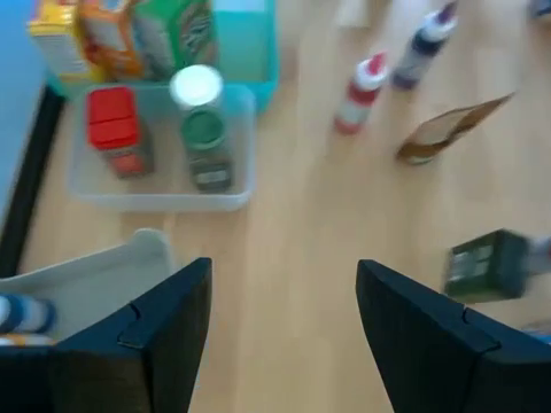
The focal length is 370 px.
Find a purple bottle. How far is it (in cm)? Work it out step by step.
Location: (433, 33)
Opposite edges: (413, 35), (438, 52)
Size in the image = √((438 − 413)² + (52 − 35)²) = 30 px
Physical size ≈ 3.3 cm
Depth = focal length × physical size ÷ size in the image = 370 × 3.3 ÷ 30 = 40.7 cm
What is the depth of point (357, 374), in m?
0.367
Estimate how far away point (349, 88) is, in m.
0.392
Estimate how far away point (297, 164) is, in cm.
43.9
